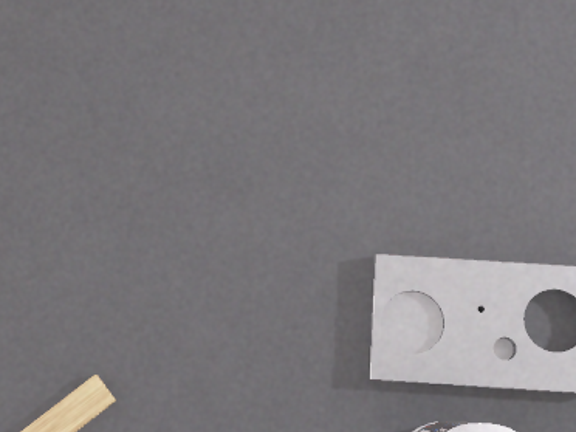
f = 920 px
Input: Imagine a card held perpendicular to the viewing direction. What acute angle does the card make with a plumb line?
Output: approximately 78°
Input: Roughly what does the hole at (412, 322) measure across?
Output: approximately 0.041m
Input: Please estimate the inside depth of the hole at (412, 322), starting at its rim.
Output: approximately 0.005m
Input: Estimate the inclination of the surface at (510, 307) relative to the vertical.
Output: approximately 90°
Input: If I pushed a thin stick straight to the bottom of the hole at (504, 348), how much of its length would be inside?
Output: approximately 0.009m
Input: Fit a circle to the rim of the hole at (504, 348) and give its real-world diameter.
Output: approximately 0.015m
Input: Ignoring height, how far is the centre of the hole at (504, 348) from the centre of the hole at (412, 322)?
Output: approximately 0.062m
